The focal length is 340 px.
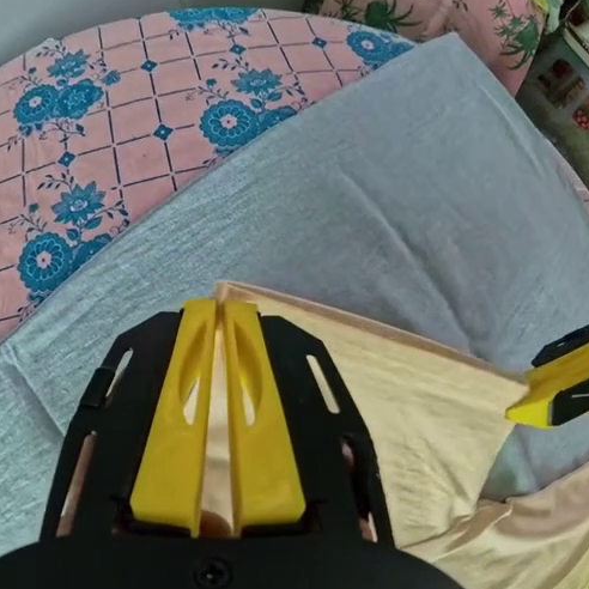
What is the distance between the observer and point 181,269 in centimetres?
24.4

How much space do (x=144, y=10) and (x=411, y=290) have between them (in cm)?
43.5

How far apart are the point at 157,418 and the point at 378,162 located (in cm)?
28.5

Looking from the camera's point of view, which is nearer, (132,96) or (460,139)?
(132,96)

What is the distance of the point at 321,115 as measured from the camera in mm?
288

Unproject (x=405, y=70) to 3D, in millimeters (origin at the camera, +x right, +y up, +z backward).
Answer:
(131, 238, -317)

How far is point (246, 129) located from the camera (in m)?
0.280

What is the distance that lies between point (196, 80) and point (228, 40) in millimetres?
71

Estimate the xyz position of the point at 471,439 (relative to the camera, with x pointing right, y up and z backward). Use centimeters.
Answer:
(16.4, -12.4, -27.0)

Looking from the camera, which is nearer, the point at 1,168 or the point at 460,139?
the point at 1,168

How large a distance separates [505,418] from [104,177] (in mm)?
419

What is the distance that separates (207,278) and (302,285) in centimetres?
7.2

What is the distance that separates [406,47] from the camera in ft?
1.130

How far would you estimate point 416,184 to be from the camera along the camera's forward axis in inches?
11.54

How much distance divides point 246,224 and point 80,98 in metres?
0.218

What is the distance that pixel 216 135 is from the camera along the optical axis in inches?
10.77

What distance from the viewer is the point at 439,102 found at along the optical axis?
318 millimetres

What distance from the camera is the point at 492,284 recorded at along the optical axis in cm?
29.4

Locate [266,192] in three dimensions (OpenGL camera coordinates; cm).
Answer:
(-2.1, 8.3, -26.7)

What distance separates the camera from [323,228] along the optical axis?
0.271 meters
